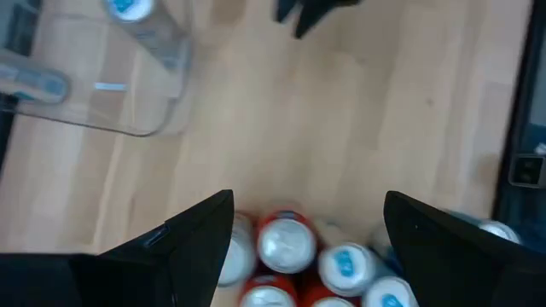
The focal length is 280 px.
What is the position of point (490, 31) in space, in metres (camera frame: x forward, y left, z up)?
(0.422, -0.331, 0.194)

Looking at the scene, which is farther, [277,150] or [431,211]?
[277,150]

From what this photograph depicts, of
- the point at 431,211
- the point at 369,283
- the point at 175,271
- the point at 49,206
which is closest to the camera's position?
the point at 175,271

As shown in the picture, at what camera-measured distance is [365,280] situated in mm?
268

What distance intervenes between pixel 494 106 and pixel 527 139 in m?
0.068

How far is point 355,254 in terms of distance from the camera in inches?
10.58

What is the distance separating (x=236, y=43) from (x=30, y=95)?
280 mm

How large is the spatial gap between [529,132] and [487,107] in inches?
2.78

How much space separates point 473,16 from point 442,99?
14.0 centimetres

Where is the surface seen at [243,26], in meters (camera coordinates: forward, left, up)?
(0.405, 0.047, 0.193)

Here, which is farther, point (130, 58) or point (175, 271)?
point (130, 58)

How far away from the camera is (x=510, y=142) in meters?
0.413

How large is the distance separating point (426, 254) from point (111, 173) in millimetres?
419

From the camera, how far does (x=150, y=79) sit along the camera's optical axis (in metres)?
0.397

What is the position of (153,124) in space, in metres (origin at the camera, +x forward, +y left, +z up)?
(0.396, 0.174, 0.046)

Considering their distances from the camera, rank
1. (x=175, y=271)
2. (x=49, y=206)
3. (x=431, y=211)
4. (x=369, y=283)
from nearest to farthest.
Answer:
(x=175, y=271) → (x=431, y=211) → (x=369, y=283) → (x=49, y=206)

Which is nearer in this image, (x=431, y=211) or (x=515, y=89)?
(x=431, y=211)

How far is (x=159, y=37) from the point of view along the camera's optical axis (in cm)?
30.5

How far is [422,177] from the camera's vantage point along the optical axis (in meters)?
0.409

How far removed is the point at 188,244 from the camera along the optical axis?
0.226 ft

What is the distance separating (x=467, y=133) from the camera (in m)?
0.414

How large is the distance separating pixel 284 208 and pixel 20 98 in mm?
407

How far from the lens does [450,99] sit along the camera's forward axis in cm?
41.5
